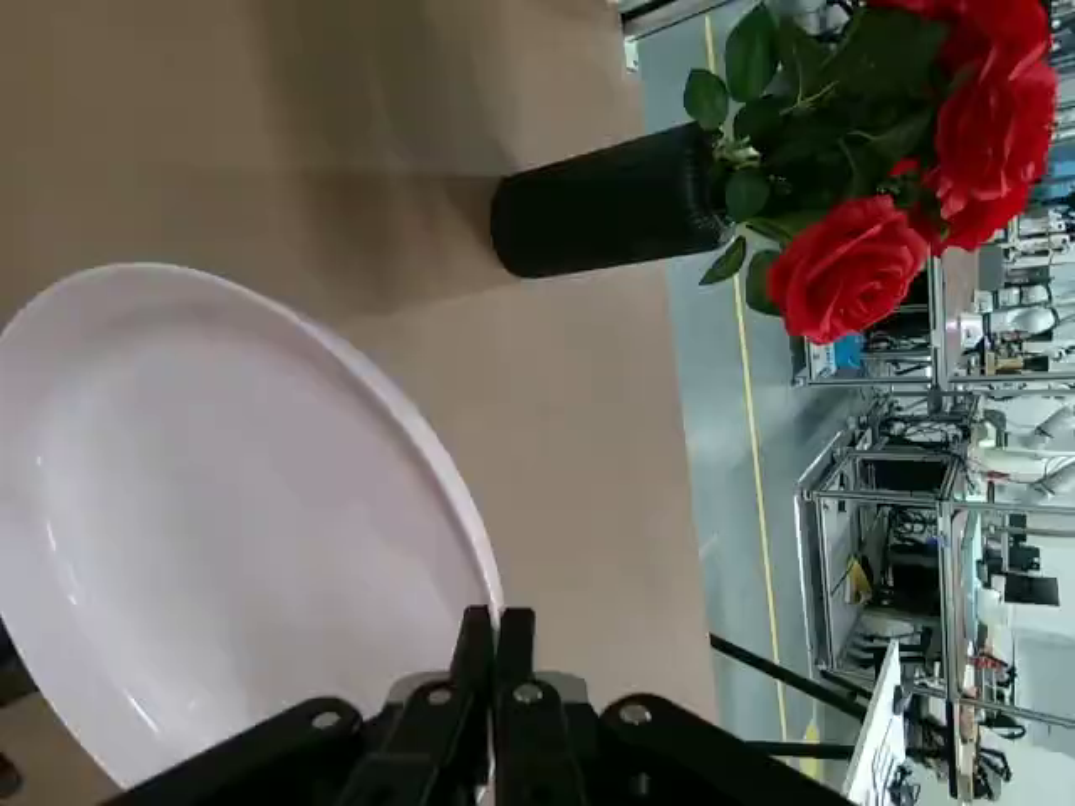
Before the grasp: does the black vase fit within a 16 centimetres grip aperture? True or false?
true
